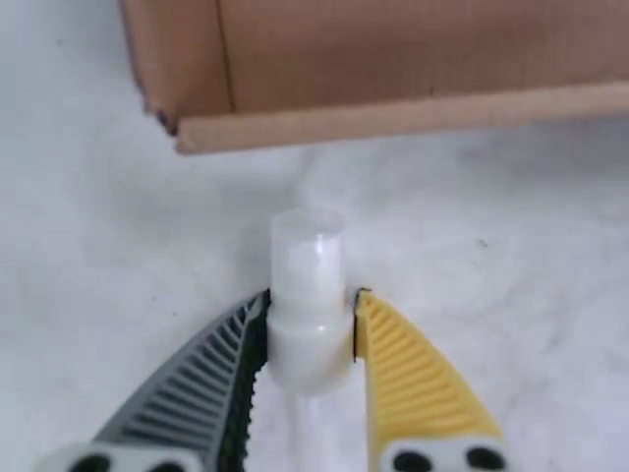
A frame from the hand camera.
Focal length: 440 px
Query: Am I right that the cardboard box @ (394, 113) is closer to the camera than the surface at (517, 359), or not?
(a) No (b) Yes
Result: b
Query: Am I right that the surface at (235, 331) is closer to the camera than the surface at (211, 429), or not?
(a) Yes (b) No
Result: b
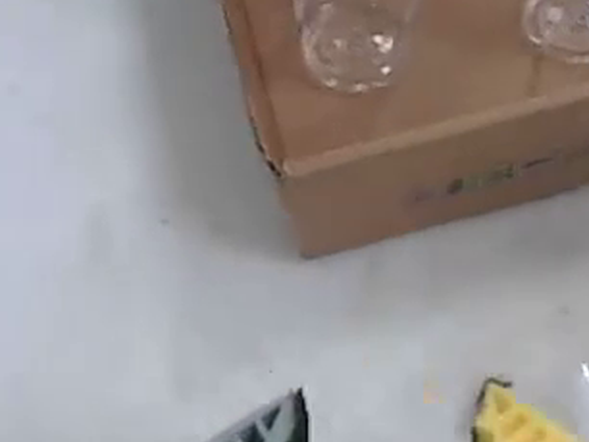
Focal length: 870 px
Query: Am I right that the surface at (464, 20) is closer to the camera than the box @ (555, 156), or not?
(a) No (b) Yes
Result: a
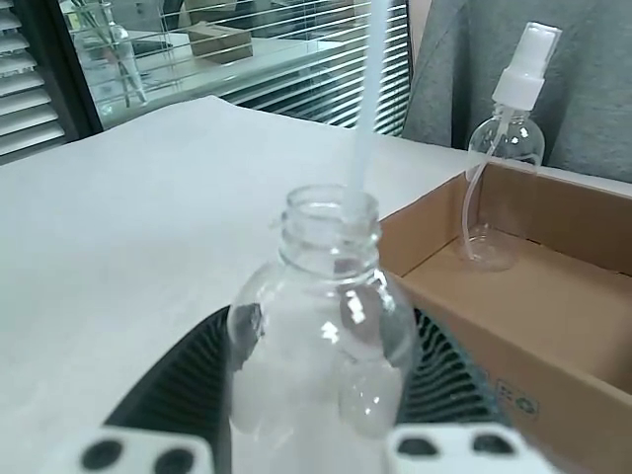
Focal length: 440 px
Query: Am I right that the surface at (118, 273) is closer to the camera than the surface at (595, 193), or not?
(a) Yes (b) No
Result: b
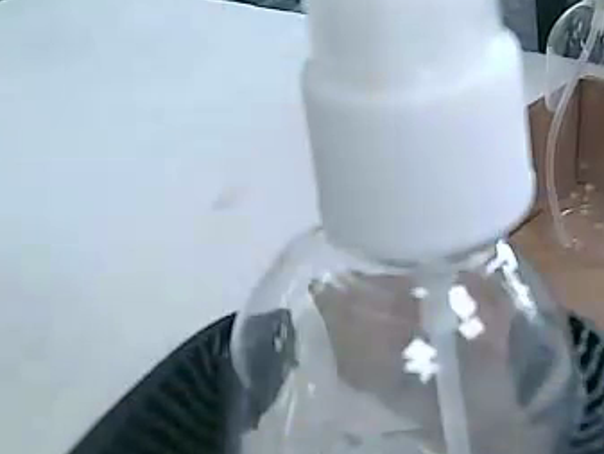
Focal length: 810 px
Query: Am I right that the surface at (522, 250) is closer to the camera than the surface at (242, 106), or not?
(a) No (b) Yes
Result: b
